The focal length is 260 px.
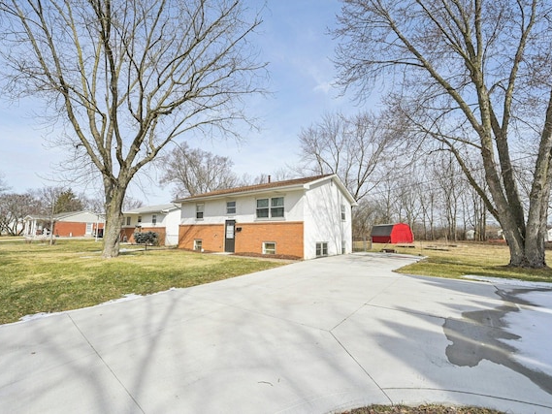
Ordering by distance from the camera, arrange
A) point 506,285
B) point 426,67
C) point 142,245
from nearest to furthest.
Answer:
point 506,285 < point 426,67 < point 142,245

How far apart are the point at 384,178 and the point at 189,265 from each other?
21.3 metres

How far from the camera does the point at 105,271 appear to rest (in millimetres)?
8106

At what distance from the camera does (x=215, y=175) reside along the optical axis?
37164 mm

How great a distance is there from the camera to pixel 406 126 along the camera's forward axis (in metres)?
11.4

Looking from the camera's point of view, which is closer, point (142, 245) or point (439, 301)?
point (439, 301)

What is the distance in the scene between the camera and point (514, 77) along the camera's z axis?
405 inches

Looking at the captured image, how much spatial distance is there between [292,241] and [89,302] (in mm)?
9419

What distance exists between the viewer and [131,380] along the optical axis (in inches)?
93.8

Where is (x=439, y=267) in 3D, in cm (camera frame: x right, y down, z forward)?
(650, 239, 1055)

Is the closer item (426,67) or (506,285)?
(506,285)

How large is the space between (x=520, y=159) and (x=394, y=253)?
8.20 meters

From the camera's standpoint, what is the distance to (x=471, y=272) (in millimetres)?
9123

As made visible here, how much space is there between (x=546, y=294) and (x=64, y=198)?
67973mm

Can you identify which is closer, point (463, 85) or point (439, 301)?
point (439, 301)

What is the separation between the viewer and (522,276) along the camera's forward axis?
835 centimetres

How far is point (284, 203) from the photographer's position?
13866mm

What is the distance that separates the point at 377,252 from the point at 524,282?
10.4 meters

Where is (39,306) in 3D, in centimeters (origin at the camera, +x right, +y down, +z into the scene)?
(-448, 189, 469)

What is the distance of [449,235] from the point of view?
40381 mm

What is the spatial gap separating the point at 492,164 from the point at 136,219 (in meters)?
30.1

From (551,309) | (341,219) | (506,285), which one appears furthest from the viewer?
(341,219)

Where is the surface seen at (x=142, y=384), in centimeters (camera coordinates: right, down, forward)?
(-123, 163, 232)
